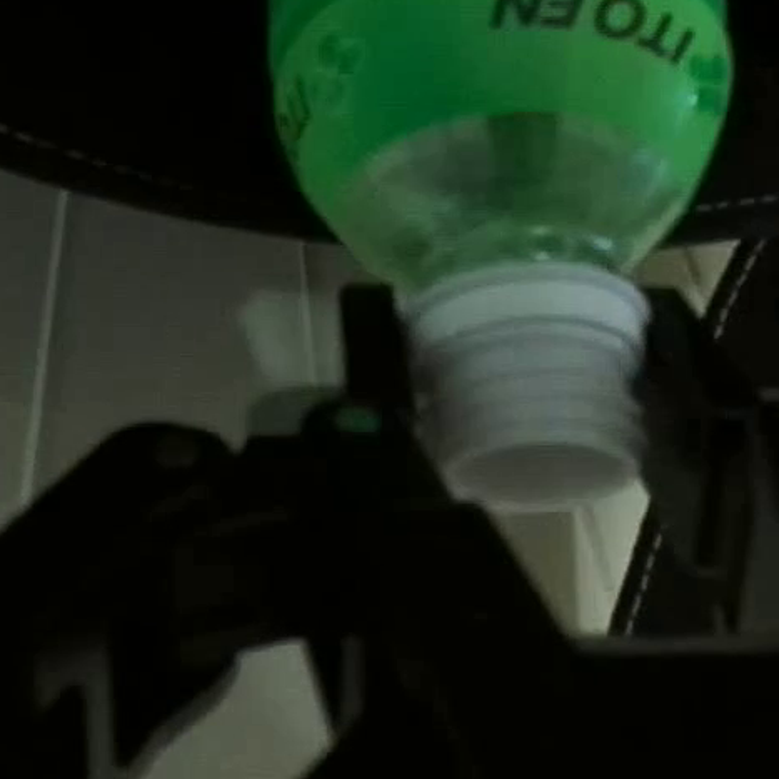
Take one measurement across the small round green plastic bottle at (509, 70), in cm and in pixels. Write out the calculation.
Actual size ~ 6.2 cm
Edge pixels: (274, 70), (731, 70)
Size in the image = 731 - 274 = 457 px
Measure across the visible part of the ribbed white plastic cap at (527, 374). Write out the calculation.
Actual size ~ 3.0 cm
Edge pixels: (527, 264), (527, 509)
Size in the image = 509 - 264 = 245 px
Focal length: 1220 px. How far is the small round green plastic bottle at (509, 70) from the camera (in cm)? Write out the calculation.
Distance from the camera = focal length * actual size / size in the image = 1220 * 6.2 / 457 = 16.6 cm
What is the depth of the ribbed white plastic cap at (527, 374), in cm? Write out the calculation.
Distance from the camera = focal length * actual size / size in the image = 1220 * 3.0 / 245 = 14.9 cm
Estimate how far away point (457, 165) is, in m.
0.158
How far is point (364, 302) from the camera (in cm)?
15.9
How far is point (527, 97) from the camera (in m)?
0.154
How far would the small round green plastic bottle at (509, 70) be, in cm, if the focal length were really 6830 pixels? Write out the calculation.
Distance from the camera = focal length * actual size / size in the image = 6830 * 6.2 / 457 = 92.7 cm
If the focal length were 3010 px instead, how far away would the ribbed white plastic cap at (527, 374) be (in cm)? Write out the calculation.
Distance from the camera = focal length * actual size / size in the image = 3010 * 3.0 / 245 = 36.9 cm
